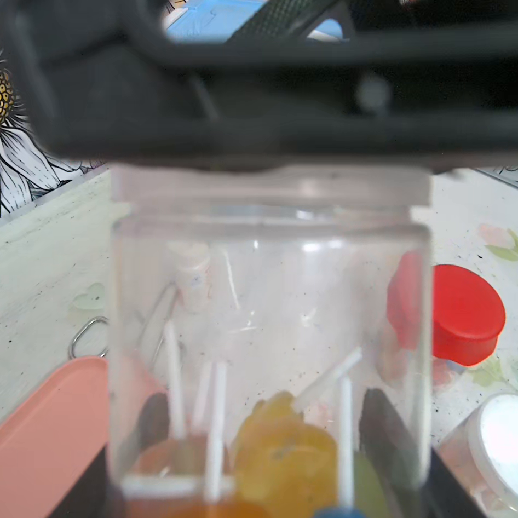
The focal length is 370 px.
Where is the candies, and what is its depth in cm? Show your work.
Pixel: (284, 448)
Edge pixels: (252, 503), (325, 430)
Size in pixels = sqrt((325 - 252)^2 + (503 - 430)^2) = 103 px
Real size ≈ 1.7 cm
Depth = focal length * real size / size in pixels = 370 * 1.7 / 103 = 6.1 cm
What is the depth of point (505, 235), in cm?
49.1
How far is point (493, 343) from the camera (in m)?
0.28
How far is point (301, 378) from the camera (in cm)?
7.0
